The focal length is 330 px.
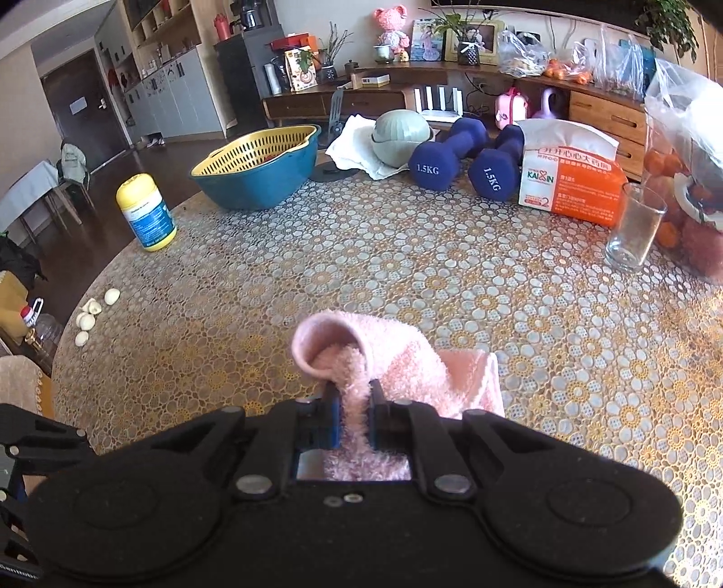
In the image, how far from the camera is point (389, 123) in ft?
1.363

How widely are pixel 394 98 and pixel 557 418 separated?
71.36 inches

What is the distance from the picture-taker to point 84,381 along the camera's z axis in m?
0.284

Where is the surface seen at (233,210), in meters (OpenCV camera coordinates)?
(-0.181, -0.147, 0.468)

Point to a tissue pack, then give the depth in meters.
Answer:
[569, 181], 0.296 meters

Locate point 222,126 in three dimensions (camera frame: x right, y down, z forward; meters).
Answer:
(-1.207, -1.660, 2.591)

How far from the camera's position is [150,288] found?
37.3 centimetres

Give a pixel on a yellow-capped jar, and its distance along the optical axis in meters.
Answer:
[144,213], 0.388 meters

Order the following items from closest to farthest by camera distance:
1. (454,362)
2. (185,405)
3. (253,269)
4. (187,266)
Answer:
(454,362), (185,405), (253,269), (187,266)

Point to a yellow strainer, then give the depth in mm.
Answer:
(257, 168), 364 mm

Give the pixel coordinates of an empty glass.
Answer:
(634,226)

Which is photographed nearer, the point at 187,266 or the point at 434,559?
the point at 434,559

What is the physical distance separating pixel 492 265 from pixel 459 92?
1.648 meters

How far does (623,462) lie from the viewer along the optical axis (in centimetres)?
15.3

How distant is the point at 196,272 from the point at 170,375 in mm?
147

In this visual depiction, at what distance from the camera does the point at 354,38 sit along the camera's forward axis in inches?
65.24

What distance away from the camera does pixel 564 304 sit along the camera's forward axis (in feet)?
0.824

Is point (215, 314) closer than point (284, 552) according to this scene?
No

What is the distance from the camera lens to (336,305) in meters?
0.297

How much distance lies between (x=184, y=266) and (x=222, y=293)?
0.100m

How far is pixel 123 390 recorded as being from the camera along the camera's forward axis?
0.268m

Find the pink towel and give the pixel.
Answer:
(385, 361)
